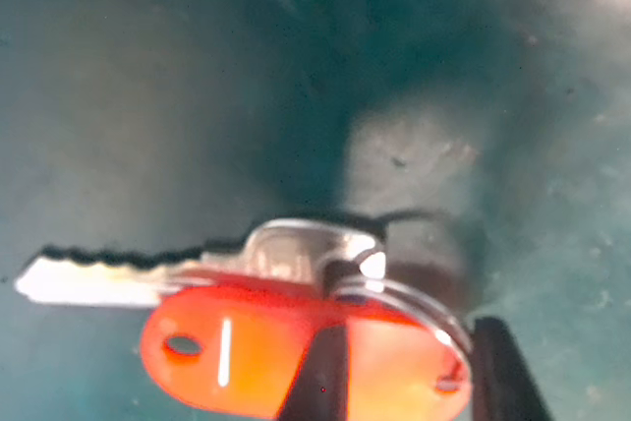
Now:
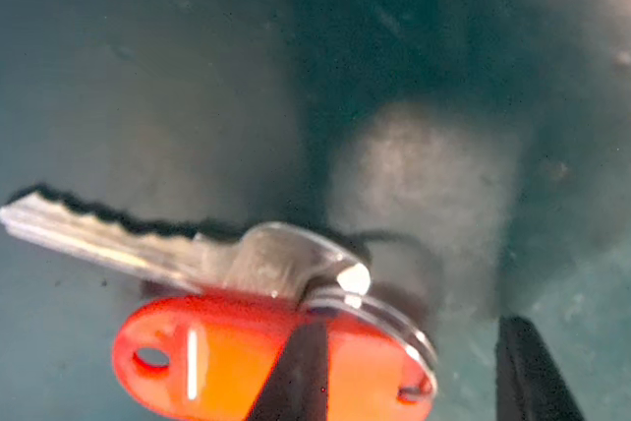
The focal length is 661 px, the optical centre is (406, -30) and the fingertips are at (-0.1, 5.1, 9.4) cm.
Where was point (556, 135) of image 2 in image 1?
[464, 115]
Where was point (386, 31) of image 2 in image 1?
[283, 12]
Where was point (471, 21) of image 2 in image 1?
[370, 0]
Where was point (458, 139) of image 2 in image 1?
[365, 121]
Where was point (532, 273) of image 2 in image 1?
[447, 253]
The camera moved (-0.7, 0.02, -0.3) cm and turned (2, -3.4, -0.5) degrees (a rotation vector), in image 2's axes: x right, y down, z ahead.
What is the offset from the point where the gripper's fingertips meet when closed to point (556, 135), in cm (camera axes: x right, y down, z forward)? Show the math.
Match in image 1: (464, 115)
Lens distortion: small
Without the rotation = (464, 115) rotated by (-2, 3.4, 0.5) degrees = (503, 141)
Disparity in x = 503 − 556 = -53 px
Pixels from centre = 503 − 406 = 97 px
Depth = (focal length × move right − pixels from centre × move ahead) / disparity = (661 × (-0.7) − 97 × (-0.3)) / (-53) = (-462.7 − (-29.1)) / (-53) = -433.6 / (-53) = 8.2 cm
Right of the camera ≈ 1.9 cm
Down from the camera ≈ 1.9 cm
Offset = (right, down, depth) − fingertips = (1.9, 1.9, 8.2) − (-0.1, 5.1, 9.4) = (2.0, -3.2, -1.2) cm
Would the fingertips close on that exact spot? no
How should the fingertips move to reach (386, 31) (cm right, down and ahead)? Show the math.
Match in image 1: (283, 12)
Lens distortion: small
Without the rotation = (283, 12) rotated by (-2, 3.4, 0.5) degrees = (322, 34)
Disparity in x = 322 − 386 = -64 px
Pixels from centre = 322 − 406 = -84 px
Depth = (focal length × move right − pixels from centre × move ahead) / disparity = (661 × (-0.7) − (-84) × (-0.3)) / (-64) = (-462.7 − 25.2) / (-64) = -487.9 / (-64) = 7.6 cm
Right of the camera = (x − centre x) × depth / focal length = (386 − 406) × 7.6 / 661 = -0.2 cm
Down from the camera = (y − centre y) × depth / focal length = (31 − (-30)) × 7.6 / 661 = 0.7 cm
Offset = (right, down, depth) − fingertips = (-0.2, 0.7, 7.6) − (-0.1, 5.1, 9.4) = (-0.1, -4.4, -1.8) cm
Would the fingertips close on that exact spot? no
